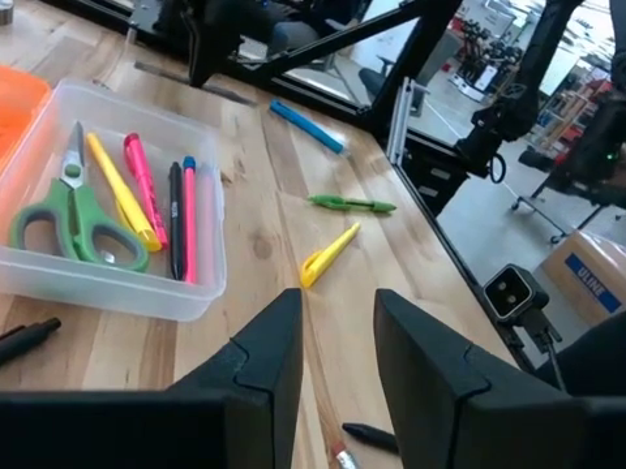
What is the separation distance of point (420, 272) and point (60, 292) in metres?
0.339

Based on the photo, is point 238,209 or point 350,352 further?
point 238,209

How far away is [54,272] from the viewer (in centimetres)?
20.6

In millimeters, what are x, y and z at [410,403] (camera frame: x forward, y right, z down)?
(79, 18, 32)

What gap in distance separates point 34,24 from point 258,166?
32.3cm

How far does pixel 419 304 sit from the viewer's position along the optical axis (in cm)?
40.2

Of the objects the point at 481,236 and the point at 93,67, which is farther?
the point at 481,236

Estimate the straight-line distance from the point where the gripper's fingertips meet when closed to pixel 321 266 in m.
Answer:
0.252

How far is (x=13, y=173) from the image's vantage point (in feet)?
0.805

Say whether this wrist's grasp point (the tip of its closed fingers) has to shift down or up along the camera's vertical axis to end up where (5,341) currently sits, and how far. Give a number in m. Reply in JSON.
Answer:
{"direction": "down", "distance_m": 0.032}

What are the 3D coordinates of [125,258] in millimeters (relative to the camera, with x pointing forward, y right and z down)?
(267, -120, 15)

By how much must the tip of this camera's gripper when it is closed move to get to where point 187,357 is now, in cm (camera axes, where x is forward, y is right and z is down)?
(13.3, -8.1, 5.2)

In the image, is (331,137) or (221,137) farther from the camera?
(331,137)

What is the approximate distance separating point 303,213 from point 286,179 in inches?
2.39

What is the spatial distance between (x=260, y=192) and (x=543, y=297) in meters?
0.297

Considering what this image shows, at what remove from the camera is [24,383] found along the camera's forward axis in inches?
7.58

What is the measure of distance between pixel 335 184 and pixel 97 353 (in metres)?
0.360

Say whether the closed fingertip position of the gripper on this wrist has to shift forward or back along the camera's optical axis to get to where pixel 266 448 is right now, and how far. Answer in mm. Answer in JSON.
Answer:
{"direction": "back", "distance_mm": 52}

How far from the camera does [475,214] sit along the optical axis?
3.566 meters

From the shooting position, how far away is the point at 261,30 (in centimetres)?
40.9

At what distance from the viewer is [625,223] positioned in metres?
3.721

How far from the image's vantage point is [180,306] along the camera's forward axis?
244 mm

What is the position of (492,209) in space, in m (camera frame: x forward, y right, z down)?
(3.861, 1.629, -0.232)

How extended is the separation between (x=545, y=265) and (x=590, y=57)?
2.258 metres

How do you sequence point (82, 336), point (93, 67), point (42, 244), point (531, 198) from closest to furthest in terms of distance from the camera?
point (82, 336)
point (42, 244)
point (93, 67)
point (531, 198)

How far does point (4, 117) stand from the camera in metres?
0.329

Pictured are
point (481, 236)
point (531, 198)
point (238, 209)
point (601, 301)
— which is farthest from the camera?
point (531, 198)
